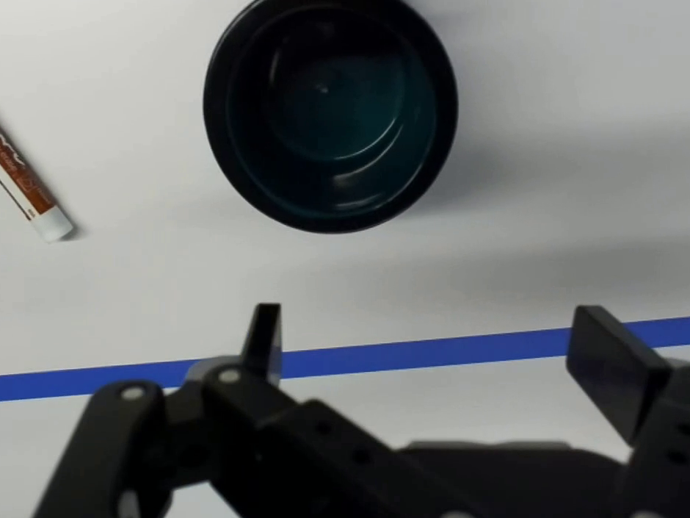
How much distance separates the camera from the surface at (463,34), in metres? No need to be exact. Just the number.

0.29

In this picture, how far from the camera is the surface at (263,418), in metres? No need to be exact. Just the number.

0.09

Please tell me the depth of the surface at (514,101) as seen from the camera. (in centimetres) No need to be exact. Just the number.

31

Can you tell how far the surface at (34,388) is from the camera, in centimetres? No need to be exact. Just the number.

39

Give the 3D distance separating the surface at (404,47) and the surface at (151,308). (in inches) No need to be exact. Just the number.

9

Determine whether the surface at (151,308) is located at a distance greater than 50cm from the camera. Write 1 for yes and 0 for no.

0

